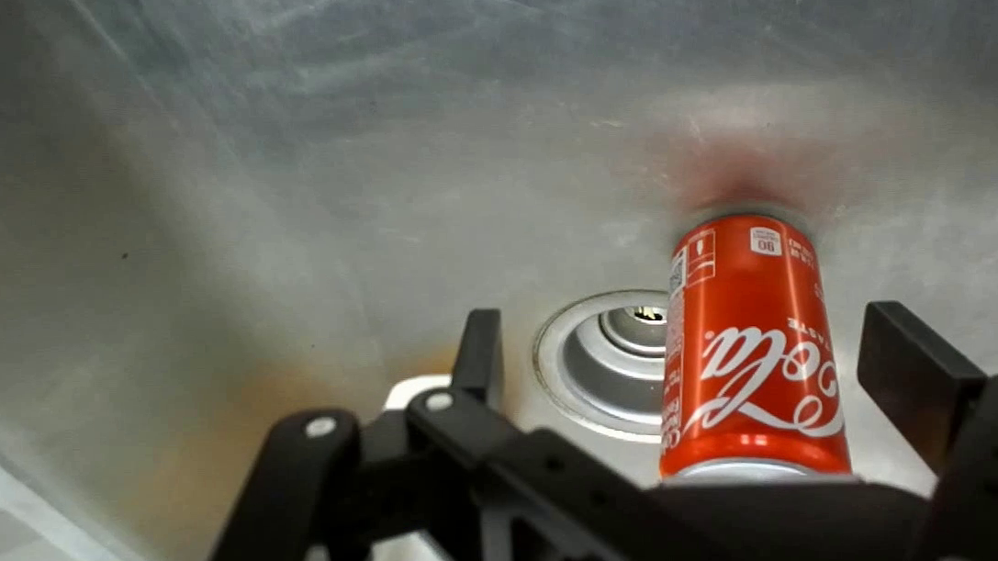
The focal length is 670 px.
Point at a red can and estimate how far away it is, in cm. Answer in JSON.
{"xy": [756, 346], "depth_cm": 20.9}
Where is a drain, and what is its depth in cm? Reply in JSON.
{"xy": [597, 392], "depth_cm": 37.0}
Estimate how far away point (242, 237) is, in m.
0.280
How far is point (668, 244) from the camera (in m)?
0.273
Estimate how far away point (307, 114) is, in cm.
24.5
